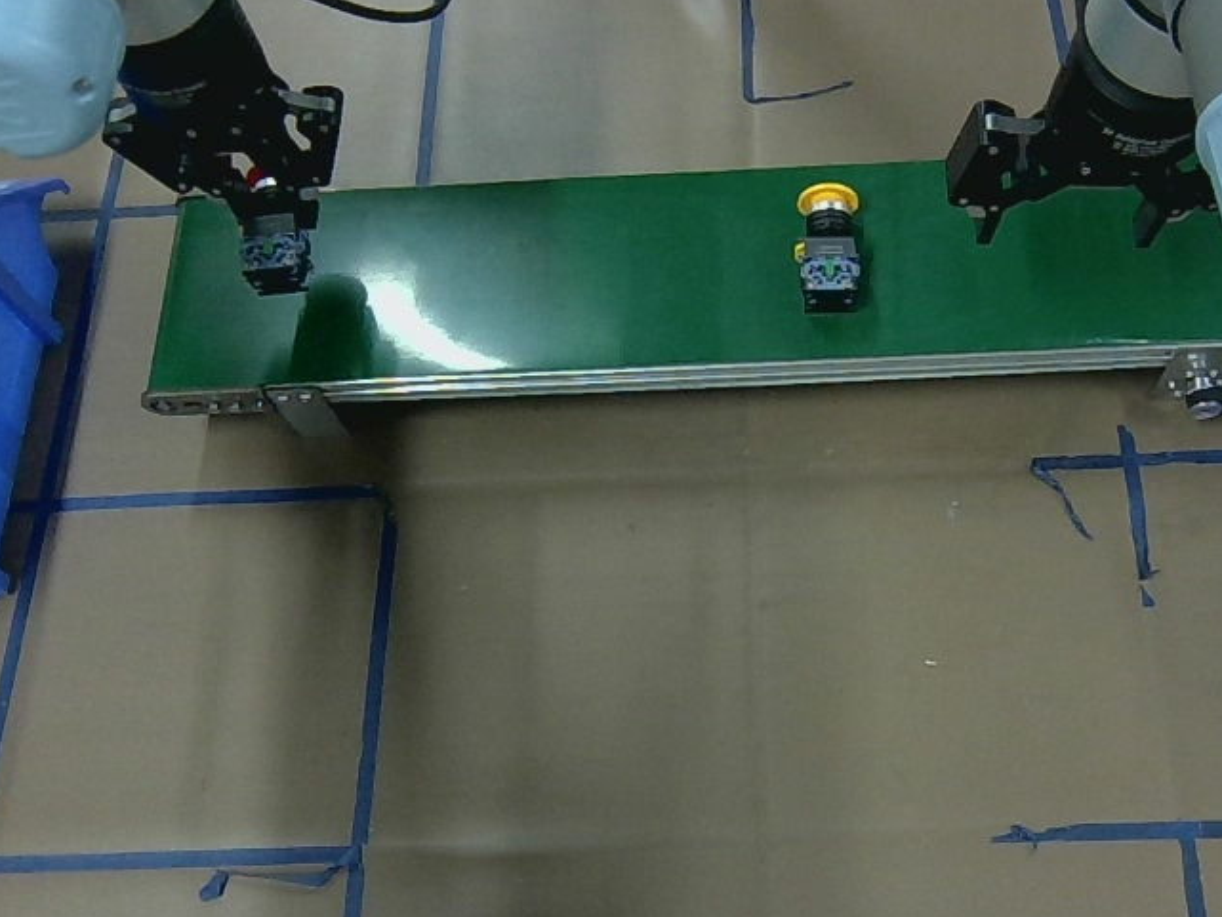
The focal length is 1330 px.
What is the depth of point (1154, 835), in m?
0.775
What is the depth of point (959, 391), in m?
0.901
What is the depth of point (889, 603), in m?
0.844
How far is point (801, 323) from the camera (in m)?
0.851
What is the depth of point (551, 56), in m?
1.044
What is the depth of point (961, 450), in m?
0.885
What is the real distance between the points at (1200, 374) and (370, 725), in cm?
57.3
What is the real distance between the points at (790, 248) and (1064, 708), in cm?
33.9
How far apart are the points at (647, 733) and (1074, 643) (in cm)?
27.0
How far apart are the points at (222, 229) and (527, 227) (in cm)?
20.9
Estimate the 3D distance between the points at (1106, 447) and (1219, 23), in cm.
43.2
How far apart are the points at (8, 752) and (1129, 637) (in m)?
0.704
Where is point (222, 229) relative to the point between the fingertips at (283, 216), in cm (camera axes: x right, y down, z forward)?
-6.5, -0.6, 7.1
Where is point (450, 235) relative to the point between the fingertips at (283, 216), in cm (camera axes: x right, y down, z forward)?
9.2, -0.1, 6.4
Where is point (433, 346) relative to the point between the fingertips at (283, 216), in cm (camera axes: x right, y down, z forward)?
8.9, 7.8, 2.7
